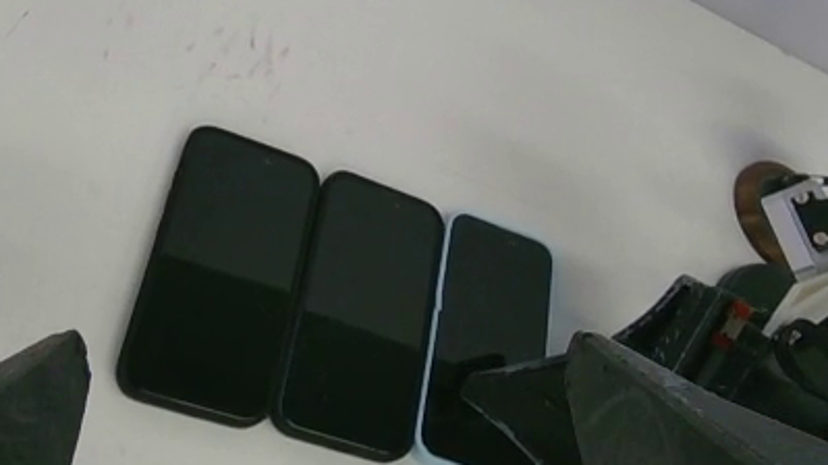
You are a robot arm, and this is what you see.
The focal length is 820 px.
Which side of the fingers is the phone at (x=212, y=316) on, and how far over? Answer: Left by 5.7 cm
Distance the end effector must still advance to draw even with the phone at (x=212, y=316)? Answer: 14.6 cm
